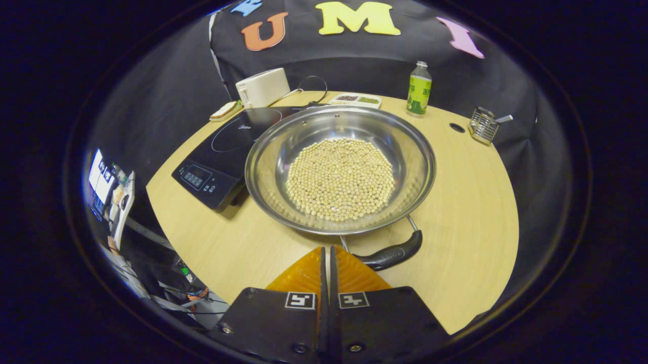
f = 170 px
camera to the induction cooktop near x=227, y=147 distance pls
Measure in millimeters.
It's about 316 millimeters away.
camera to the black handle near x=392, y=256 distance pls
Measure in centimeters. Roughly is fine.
That's 13 centimeters.
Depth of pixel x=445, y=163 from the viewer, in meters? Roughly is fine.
The depth is 0.27 meters.
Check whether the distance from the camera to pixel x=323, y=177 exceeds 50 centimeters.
no
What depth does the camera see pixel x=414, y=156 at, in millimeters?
I'd estimate 216 millimeters.
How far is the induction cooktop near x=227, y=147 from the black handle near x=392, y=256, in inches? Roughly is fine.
My estimate is 15 inches.
